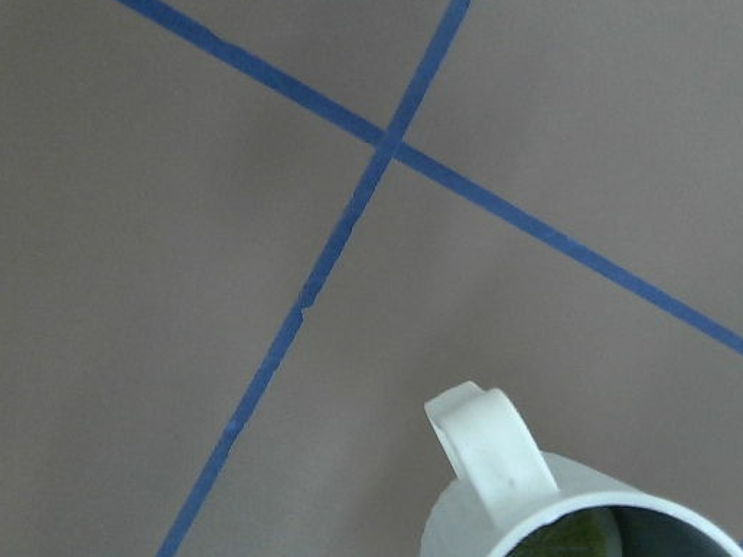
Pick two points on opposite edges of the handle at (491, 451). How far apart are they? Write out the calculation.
Physical size ≈ 3.6 cm
Endpoints: (457, 386), (520, 505)
Apparent size = sqrt((520 - 457)^2 + (505 - 386)^2) = 135 px
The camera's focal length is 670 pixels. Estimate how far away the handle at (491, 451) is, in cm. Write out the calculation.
Distance from the camera = focal length * physical size / apparent size = 670 * 3.6 / 135 = 17.9 cm
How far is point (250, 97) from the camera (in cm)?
33.3
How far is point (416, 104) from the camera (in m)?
0.351
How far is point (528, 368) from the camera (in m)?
0.424
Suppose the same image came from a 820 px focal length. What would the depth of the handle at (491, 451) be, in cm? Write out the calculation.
Distance from the camera = focal length * physical size / apparent size = 820 * 3.6 / 135 = 21.9 cm
